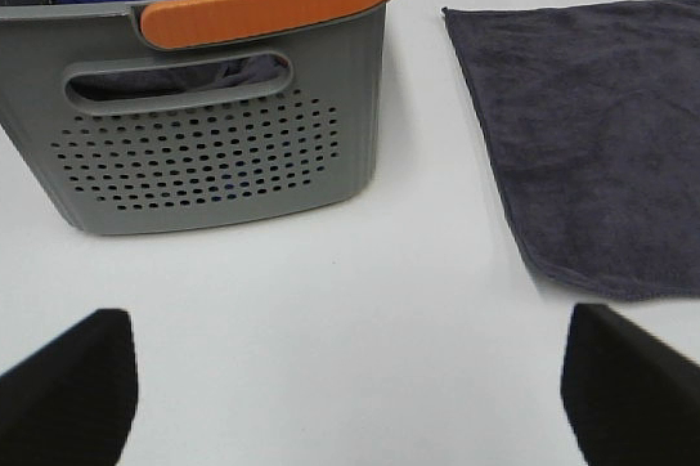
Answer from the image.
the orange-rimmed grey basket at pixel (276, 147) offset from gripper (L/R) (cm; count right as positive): -4.2
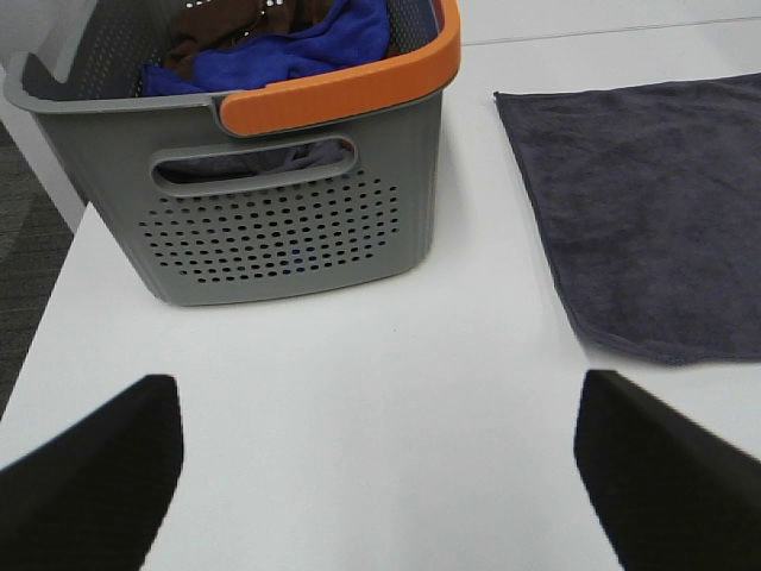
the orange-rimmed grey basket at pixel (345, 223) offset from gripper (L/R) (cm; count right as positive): -1.8
